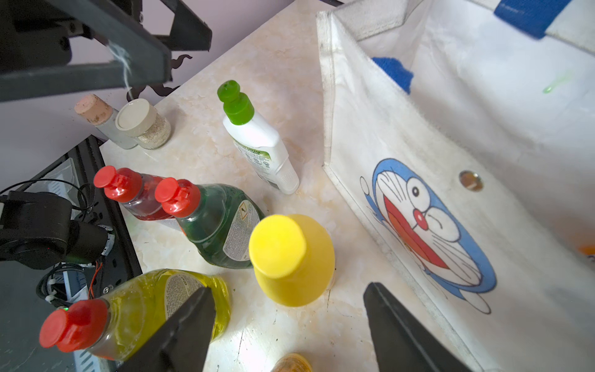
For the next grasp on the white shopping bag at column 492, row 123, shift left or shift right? right
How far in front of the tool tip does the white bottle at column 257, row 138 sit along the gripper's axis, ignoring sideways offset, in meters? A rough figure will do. about 0.18 metres
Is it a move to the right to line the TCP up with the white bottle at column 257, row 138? no
